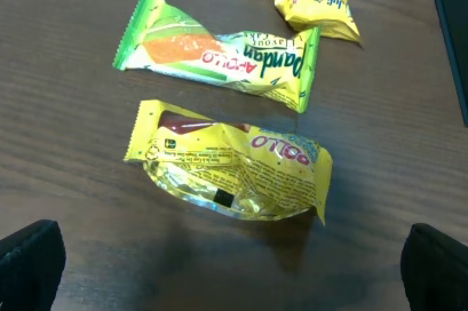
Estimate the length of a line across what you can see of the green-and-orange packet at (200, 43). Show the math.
Physical span ≈ 12.0 cm
Edges: (127, 26), (314, 71)
Apparent span = √((314 - 127)² + (71 - 26)²) = 192 px
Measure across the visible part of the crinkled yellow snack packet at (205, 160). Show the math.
Physical span ≈ 10.3 cm
Edges: (130, 142), (327, 191)
Apparent span = √((327 - 130)² + (191 - 142)²) = 203 px
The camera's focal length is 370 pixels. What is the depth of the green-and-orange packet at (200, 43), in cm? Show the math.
Distance = focal length · physical span / apparent span = 370 · 12.0 / 192 = 23.1 cm
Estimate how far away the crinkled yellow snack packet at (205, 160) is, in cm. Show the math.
Distance = focal length · physical span / apparent span = 370 · 10.3 / 203 = 18.8 cm
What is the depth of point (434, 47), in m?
0.278
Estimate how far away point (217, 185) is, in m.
0.195
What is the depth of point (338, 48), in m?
0.268
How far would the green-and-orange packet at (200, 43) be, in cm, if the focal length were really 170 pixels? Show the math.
Distance = focal length · physical span / apparent span = 170 · 12.0 / 192 = 10.6 cm
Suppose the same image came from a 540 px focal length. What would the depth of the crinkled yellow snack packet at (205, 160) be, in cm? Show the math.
Distance = focal length · physical span / apparent span = 540 · 10.3 / 203 = 27.4 cm
